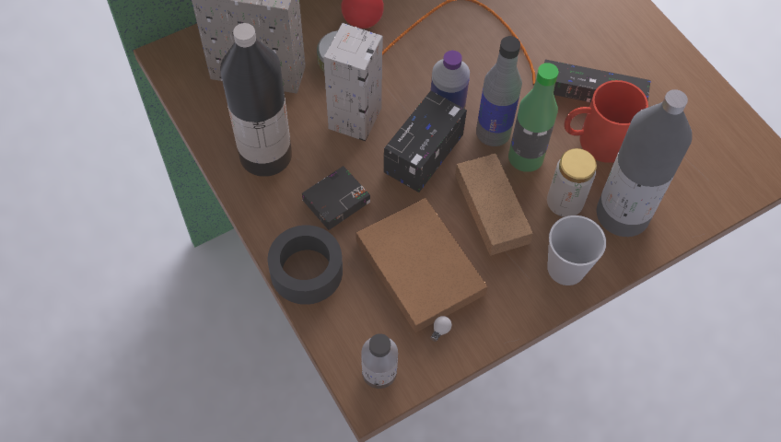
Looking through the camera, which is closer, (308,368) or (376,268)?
(376,268)

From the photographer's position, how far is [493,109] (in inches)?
60.13

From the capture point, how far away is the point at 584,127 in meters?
1.59

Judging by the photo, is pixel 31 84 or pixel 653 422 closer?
pixel 653 422

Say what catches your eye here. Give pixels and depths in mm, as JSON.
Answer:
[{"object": "cup", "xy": [574, 248], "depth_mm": 1502}, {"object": "box", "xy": [493, 204], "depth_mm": 1518}]

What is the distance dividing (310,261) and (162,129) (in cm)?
61.0

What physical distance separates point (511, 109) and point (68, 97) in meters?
1.52

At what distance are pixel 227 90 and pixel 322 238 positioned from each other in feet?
0.87

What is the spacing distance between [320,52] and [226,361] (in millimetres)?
883

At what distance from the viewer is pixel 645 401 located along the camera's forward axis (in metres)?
2.20

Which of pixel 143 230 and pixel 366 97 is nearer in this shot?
pixel 366 97

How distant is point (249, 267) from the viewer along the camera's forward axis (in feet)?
7.72

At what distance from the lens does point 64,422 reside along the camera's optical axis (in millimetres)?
2155

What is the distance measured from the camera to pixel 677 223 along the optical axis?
5.080ft

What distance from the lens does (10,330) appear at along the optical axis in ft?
7.42

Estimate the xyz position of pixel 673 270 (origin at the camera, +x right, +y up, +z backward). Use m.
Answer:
(0.703, -0.122, -2.370)

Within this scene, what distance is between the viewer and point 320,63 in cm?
167.2

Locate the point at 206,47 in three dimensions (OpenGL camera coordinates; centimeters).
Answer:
(-30.7, 29.0, -159.6)
